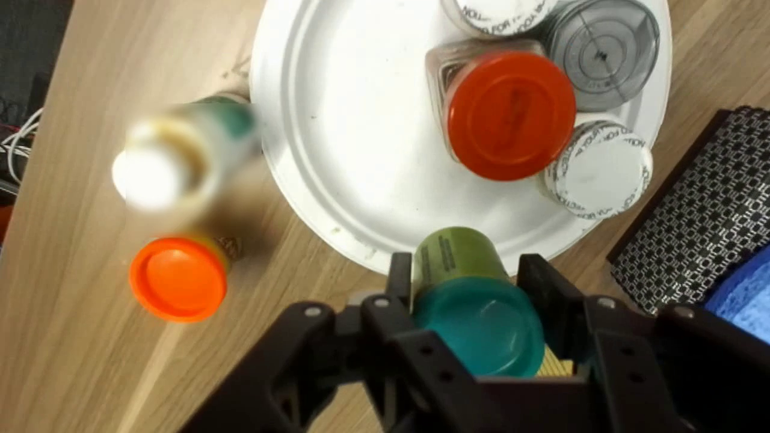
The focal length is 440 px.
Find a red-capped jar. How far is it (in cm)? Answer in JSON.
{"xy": [511, 115], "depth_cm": 14.7}
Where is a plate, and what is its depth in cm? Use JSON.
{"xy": [361, 120], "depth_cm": 25.6}
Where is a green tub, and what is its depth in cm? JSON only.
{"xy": [481, 325], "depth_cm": 14.6}
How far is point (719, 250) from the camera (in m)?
0.219
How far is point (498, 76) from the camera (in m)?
0.143
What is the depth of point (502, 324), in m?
0.146
